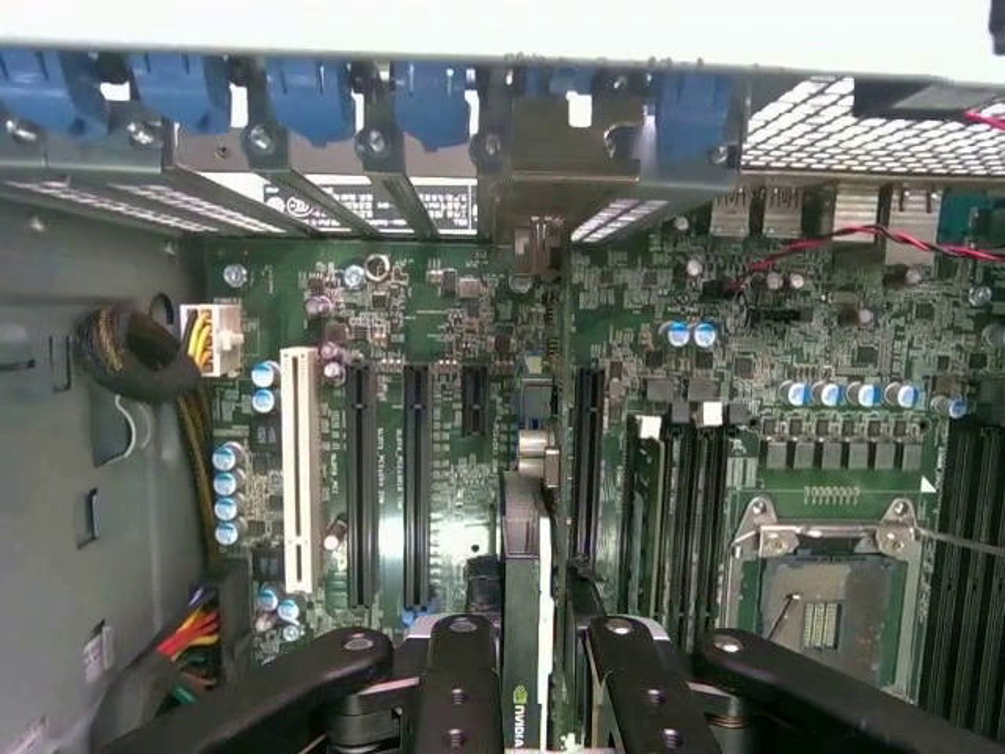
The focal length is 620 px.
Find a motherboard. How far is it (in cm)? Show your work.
Location: (730, 428)
Edge pixels: (215, 427), (945, 469)
Size in the image = √((945 − 215)² + (469 − 427)²) = 731 px
Physical size ≈ 27.4 cm
Depth = focal length × physical size ÷ size in the image = 620 × 27.4 ÷ 731 = 23.2 cm
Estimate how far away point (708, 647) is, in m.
0.099
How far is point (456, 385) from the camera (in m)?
0.223
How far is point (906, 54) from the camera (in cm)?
7.0
